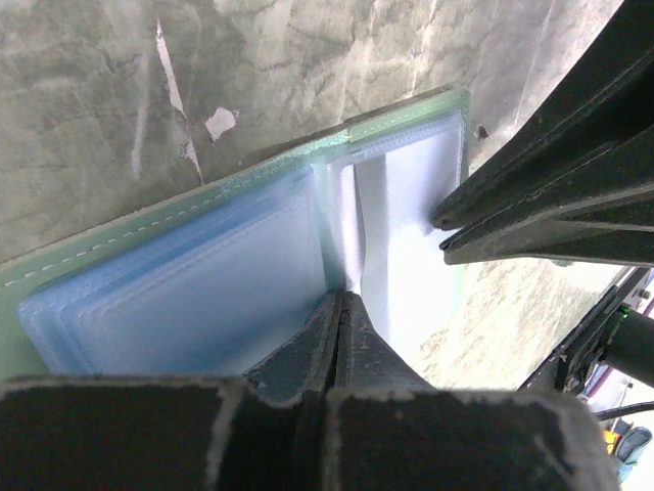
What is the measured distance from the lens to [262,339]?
13.4 centimetres

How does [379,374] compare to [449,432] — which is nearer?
[449,432]

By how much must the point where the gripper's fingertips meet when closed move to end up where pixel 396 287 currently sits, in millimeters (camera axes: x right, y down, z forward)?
(21, -2, 20)

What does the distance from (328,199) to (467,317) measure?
0.131 m

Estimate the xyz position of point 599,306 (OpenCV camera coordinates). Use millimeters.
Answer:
(265, 59, 407)

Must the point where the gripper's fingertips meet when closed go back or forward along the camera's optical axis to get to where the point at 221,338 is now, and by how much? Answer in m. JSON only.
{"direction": "back", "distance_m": 0.025}

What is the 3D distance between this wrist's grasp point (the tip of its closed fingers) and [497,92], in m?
0.105

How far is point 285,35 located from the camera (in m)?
0.108

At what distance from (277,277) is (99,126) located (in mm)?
60

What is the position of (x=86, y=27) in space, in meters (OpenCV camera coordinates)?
(-0.044, -0.040, 0.084)

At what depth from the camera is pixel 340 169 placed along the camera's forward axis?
5.19 inches

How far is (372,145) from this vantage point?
0.449 ft

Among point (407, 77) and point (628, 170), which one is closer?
point (628, 170)

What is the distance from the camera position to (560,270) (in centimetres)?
29.9

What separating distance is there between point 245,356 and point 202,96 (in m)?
0.074

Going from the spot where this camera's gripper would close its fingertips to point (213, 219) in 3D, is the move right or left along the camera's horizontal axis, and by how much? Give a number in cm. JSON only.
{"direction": "left", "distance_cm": 3.4}

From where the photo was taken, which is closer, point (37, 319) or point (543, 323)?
point (37, 319)

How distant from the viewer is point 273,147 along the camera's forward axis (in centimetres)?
11.7

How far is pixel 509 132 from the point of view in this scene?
19.1 centimetres

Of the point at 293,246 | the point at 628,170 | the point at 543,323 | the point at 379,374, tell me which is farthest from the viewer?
the point at 543,323

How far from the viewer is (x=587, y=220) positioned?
12.3 cm

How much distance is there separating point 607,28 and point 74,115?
5.03 inches

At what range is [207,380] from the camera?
0.036m

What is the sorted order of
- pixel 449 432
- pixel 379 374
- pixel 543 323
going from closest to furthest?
pixel 449 432 → pixel 379 374 → pixel 543 323

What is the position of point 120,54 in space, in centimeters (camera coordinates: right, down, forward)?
(-4.0, -3.7, 8.9)

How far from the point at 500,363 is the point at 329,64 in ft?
0.778

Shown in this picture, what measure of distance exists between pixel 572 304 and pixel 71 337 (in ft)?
1.178
